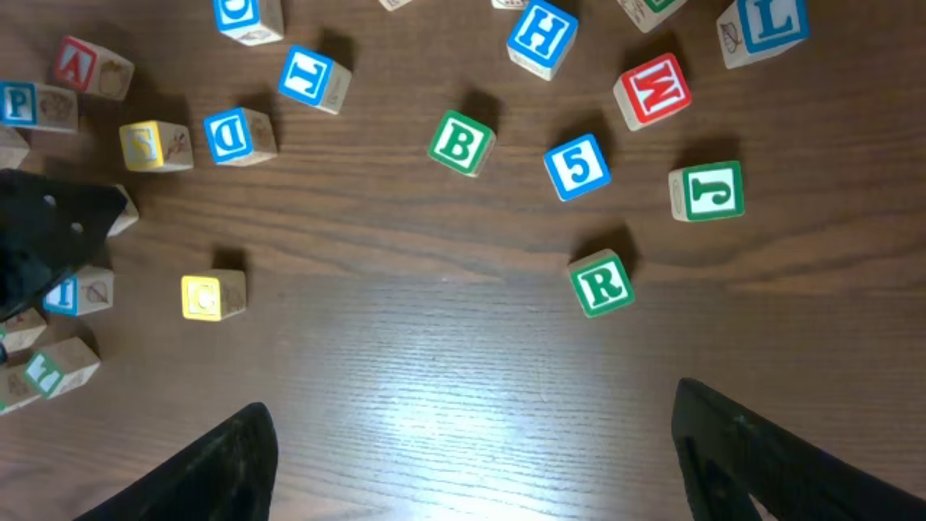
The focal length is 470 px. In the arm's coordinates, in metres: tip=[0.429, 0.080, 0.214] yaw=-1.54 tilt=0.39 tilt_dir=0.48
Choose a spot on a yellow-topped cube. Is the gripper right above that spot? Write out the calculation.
Yellow-topped cube: at (211, 295)
Where the gripper would land: (517, 284)
Error right in the image ≈ -0.206 m
Error up in the image ≈ -0.011 m
Image right, in the arm's axes = (cos(yaw), sin(yaw)) = (cos(-1.54), sin(-1.54)) = (0.031, -1.000)
Image up, in the arm's axes = (-sin(yaw), cos(yaw)) = (1.000, 0.031)
Move = error right * image right + error up * image up = -0.206 * (0.031, -1.000) + (-0.011) * (1.000, 0.031) = (-0.017, 0.206) m
Target = tip + move = (0.429, 0.080) + (-0.017, 0.206) = (0.412, 0.286) m
Length of the move = sqrt((-0.017)^2 + 0.206^2) = 0.207 m
Lined up (within 0.02 m)? 0.207 >= 0.02, so no
